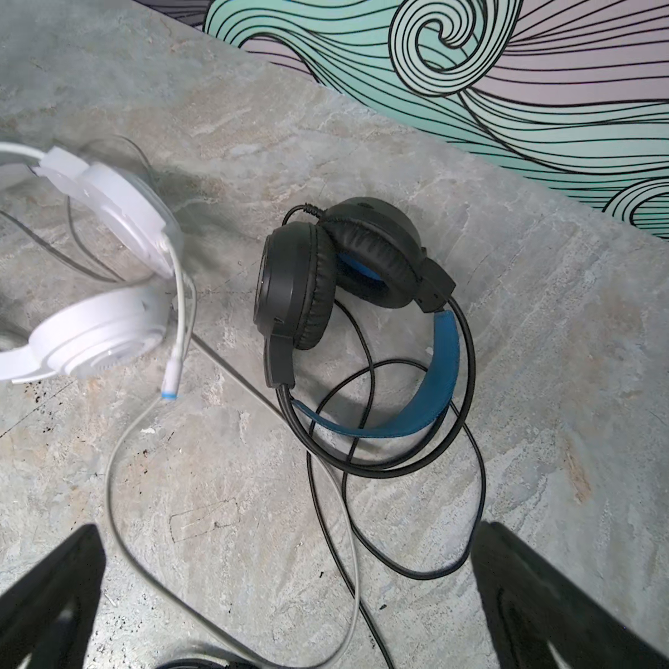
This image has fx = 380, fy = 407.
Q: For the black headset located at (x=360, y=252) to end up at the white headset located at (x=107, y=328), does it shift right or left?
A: left
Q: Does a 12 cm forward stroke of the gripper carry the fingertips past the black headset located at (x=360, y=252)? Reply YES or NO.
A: NO
